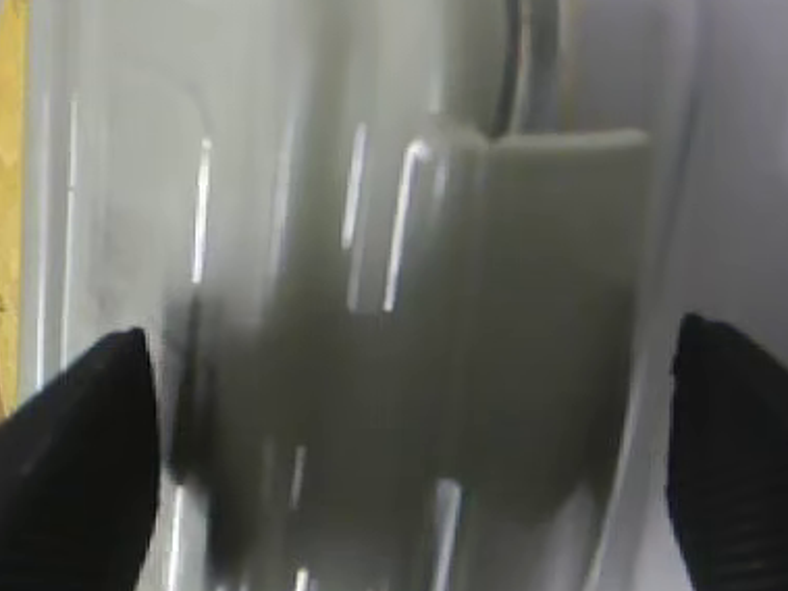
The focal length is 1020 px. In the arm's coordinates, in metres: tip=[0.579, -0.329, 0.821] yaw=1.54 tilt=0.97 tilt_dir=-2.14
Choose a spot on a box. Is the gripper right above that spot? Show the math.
Box: pixel (352, 240)
Going straight down, the gripper lands at: (411, 394)
Gap right in the picture ≈ 0.020 m (as if seen from straight overhead; perspective puts the point's pixel left of the landing spot)
Gap up in the picture ≈ 0.020 m
Picture right, in the arm's axes = (cos(yaw), sin(yaw)) = (cos(1.54), sin(1.54)) = (0.031, 1.000)
Picture up, in the arm's axes = (-sin(yaw), cos(yaw)) = (-1.000, 0.031)
Move = gap right × picture right + gap up × picture up = 0.020 × (0.031, 1.000) + 0.020 × (-1.000, 0.031) = (-0.019, 0.021) m
Target = tip + move = (0.579, -0.329) + (-0.019, 0.021) = (0.560, -0.308) m
Length of the move = √((-0.019)² + 0.021²) = 0.028 m
Lined up (within 0.02 m)? 0.028 ≥ 0.02, so no
